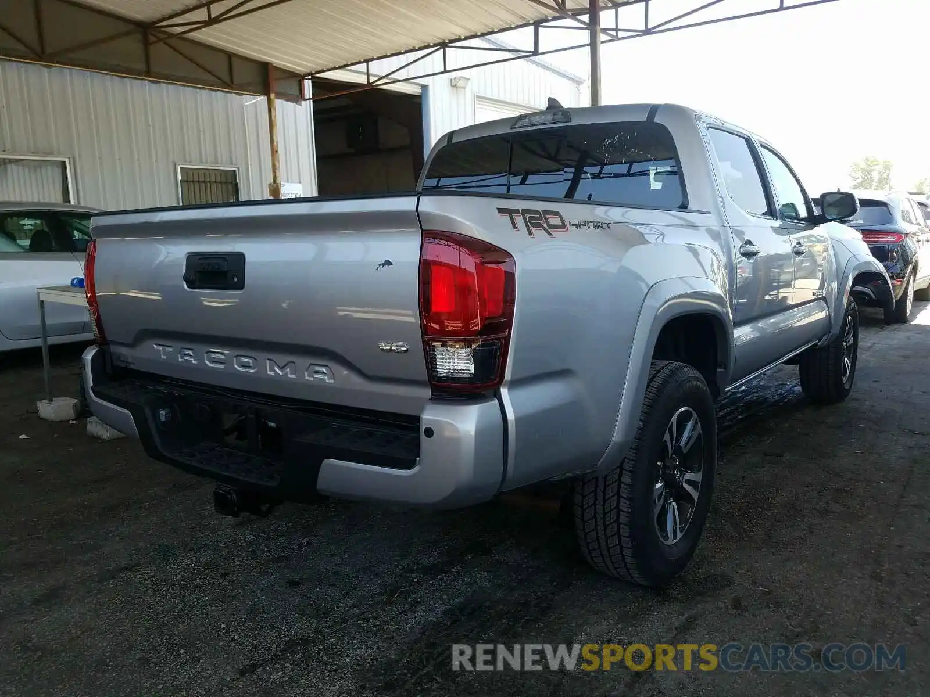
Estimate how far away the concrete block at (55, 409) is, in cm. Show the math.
Edge pixels: (37, 409), (78, 409)
Real size ~ 30.9 cm
Size in the image = 78 - 37 = 41 px
Focal length ~ 730 px
Distance from the camera = focal length * real size / size in the image = 730 * 30.9 / 41 = 550.2 cm
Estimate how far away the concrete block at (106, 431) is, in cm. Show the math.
Edge pixels: (88, 417), (121, 438)
Real size ~ 26.8 cm
Size in the image = sqrt((121 - 88)**2 + (438 - 417)**2) = 39 px
Distance from the camera = focal length * real size / size in the image = 730 * 26.8 / 39 = 501.6 cm
